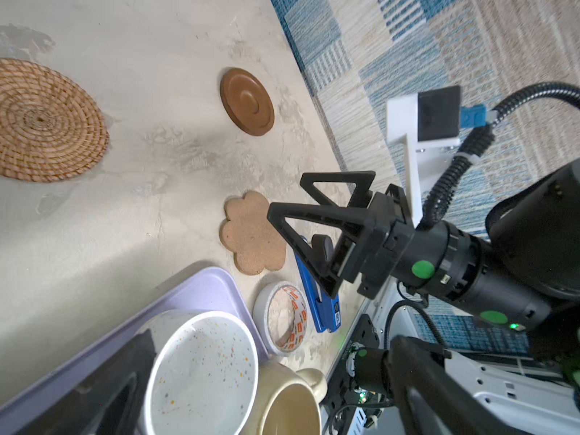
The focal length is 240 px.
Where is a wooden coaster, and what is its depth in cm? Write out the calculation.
Pixel: (21, 120)
Edge pixels: (3, 175), (42, 66)
Apparent span = sqrt((42 - 3)^2 + (175 - 66)^2) = 116 px
Physical span: about 10.6 cm
Distance = focal length * physical span / apparent span = 240 * 10.6 / 116 = 21.9 cm
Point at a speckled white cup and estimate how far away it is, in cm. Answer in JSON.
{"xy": [203, 379], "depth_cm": 24.2}
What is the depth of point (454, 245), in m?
0.182
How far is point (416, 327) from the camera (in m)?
0.648
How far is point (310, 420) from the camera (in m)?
0.251
